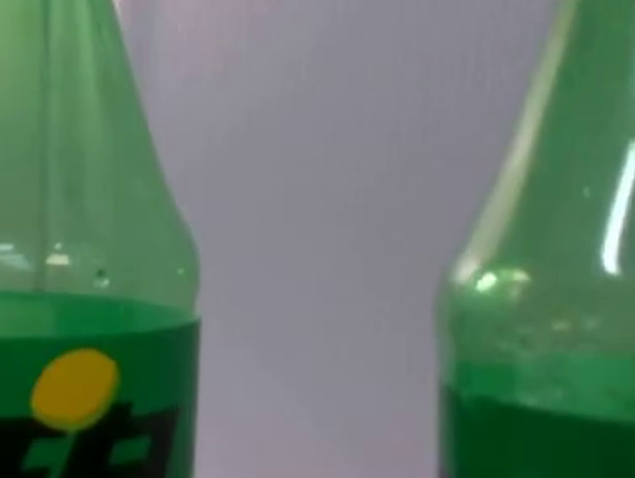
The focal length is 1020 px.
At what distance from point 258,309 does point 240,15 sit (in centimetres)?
10.3

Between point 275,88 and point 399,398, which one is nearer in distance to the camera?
point 399,398

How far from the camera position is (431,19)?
12.17 inches

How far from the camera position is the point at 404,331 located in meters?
0.320

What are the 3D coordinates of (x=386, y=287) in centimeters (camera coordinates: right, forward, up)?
(2.2, 32.4, -1.5)

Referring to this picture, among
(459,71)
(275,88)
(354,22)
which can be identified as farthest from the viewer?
(275,88)

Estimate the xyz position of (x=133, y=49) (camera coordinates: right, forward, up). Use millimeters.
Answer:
(-71, 396, 73)

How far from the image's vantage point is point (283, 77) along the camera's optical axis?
1.142ft

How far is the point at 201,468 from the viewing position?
38.1cm

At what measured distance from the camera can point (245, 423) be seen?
1.202 feet

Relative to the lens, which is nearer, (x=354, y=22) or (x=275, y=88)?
(x=354, y=22)

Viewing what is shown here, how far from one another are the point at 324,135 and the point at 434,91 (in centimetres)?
4.5

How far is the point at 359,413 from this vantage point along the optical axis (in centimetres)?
33.3

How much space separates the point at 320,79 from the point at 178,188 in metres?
0.078

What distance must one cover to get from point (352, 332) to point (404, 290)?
0.025m

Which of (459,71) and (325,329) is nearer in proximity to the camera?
(459,71)

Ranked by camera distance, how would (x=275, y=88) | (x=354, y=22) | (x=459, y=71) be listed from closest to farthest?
(x=459, y=71) < (x=354, y=22) < (x=275, y=88)

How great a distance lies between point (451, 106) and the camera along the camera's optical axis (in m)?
0.306

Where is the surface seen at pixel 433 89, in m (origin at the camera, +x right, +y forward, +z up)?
(0.035, 0.310, 0.045)

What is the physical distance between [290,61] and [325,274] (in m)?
0.073

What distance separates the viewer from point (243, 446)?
1.203ft

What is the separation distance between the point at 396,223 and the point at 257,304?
0.219 ft

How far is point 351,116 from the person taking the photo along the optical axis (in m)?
0.330
